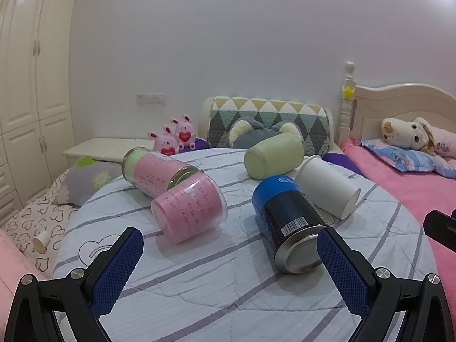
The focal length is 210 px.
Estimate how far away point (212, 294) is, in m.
0.164
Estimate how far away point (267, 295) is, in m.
0.163
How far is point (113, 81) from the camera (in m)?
1.377
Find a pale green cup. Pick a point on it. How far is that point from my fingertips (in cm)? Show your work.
Where the fingertips would meet: pixel (228, 222), depth ≈ 13.1 cm
Pale green cup: pixel (274, 155), depth ≈ 37.3 cm
Forward = object depth − fingertip depth = 37.3 − 13.1 = 24.2 cm
Right of the fingertips ≈ 8.2 cm
Down from the fingertips ≈ -5.7 cm
Distance = √(forward² + right² + down²) = √(24.2² + 8.2² + (-5.7)²) = 26.2 cm
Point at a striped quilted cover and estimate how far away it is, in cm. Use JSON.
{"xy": [220, 301], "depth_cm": 15.6}
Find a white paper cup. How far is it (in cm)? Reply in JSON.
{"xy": [327, 190], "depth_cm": 26.6}
